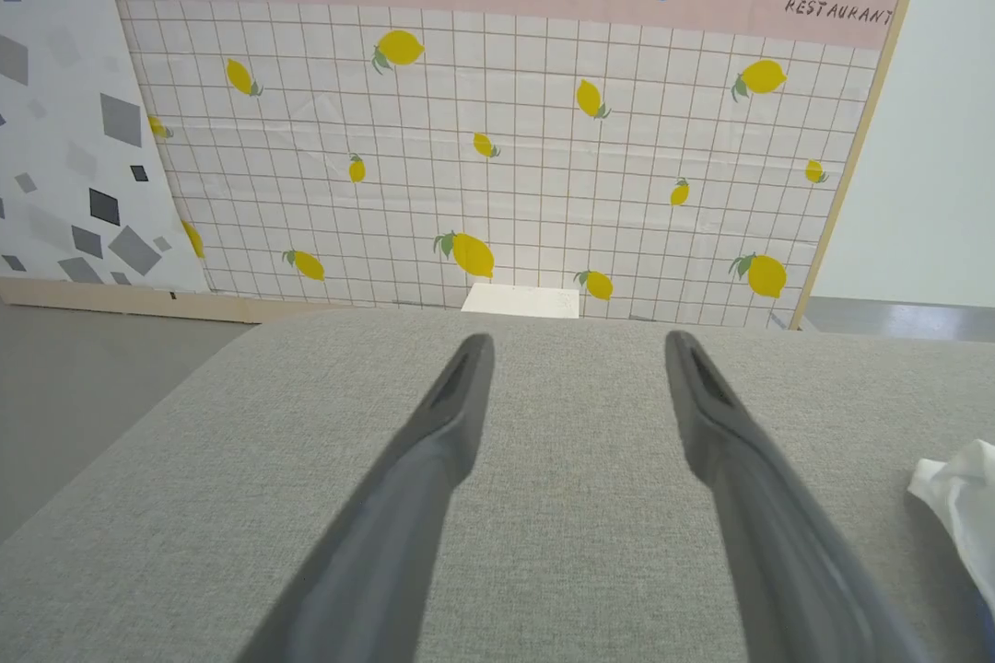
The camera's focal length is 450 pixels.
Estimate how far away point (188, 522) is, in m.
0.218
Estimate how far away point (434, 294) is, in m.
0.947
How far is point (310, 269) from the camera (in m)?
0.927
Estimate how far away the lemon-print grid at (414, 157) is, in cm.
82.1
